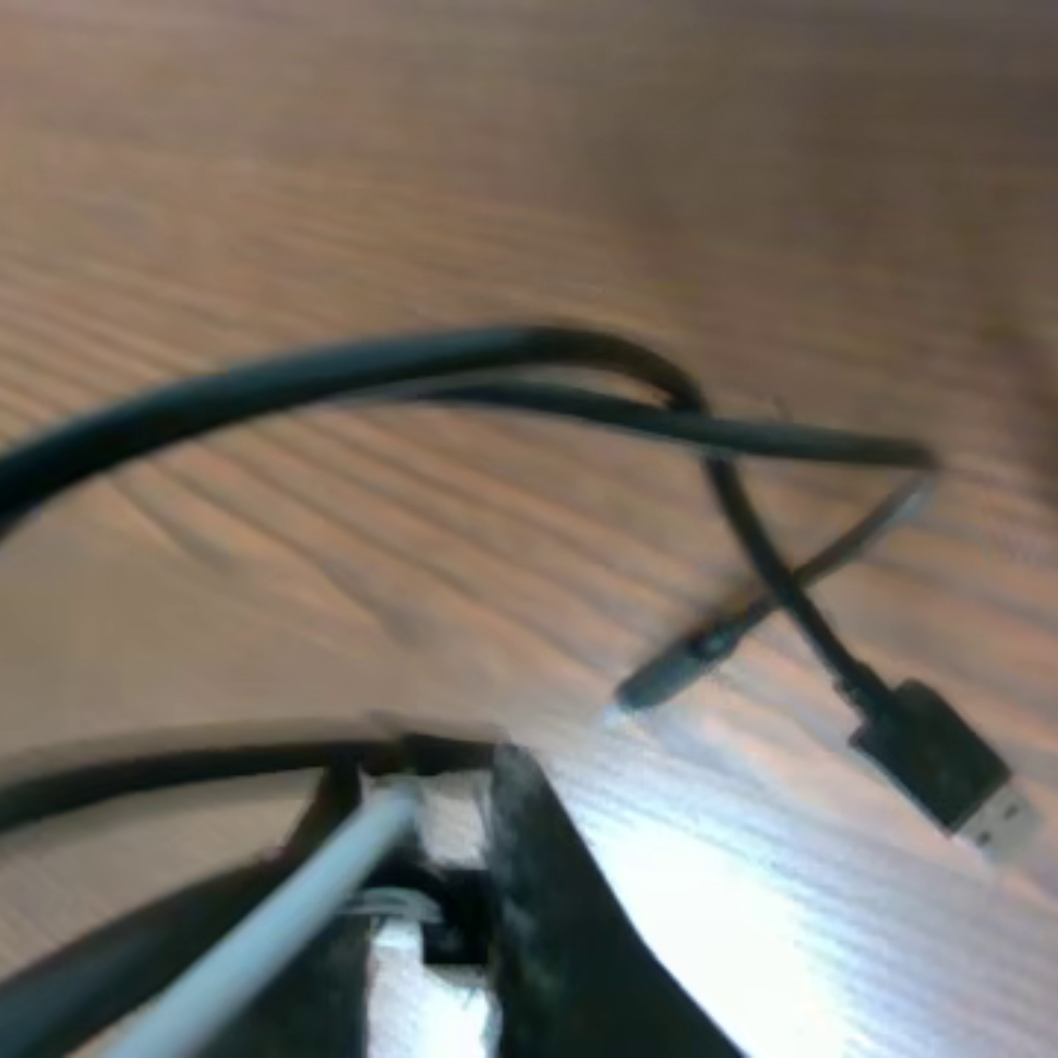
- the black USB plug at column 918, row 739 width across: 2 centimeters
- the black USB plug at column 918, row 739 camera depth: 22 centimeters
